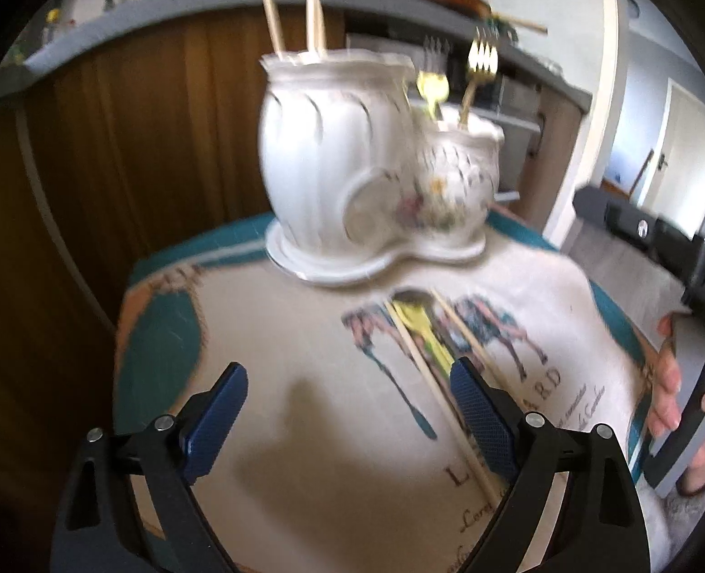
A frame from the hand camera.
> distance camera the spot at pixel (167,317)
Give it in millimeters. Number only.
164
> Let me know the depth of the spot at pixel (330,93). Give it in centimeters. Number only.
10.8
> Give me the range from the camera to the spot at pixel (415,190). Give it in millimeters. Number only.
161
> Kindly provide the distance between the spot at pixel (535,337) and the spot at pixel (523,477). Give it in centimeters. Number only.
16.3
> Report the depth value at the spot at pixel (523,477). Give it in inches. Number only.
1.8
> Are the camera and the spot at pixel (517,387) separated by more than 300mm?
no
